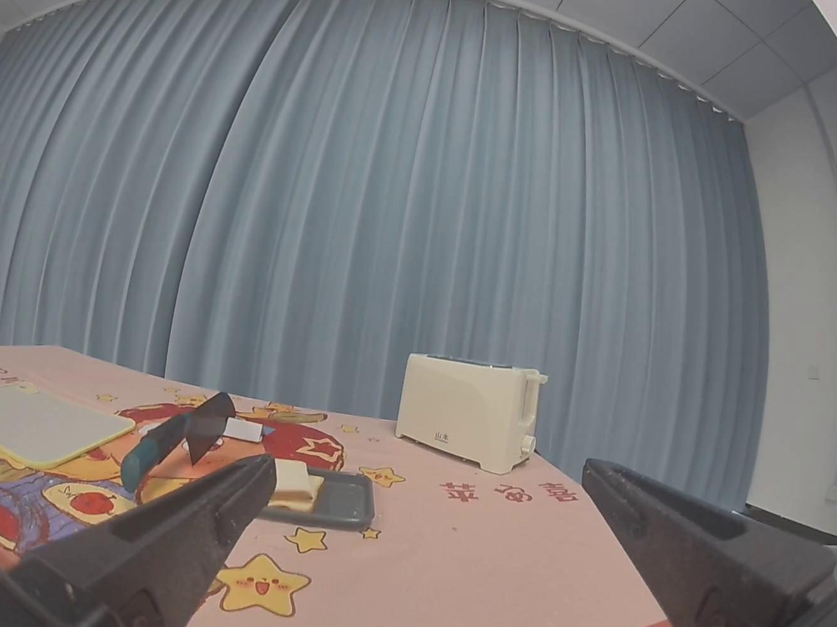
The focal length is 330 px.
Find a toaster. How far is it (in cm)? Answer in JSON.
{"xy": [472, 411], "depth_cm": 48.8}
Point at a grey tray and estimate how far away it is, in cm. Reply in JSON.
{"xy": [345, 498], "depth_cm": 31.0}
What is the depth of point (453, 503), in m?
0.344
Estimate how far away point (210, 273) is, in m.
1.089
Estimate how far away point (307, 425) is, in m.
0.544
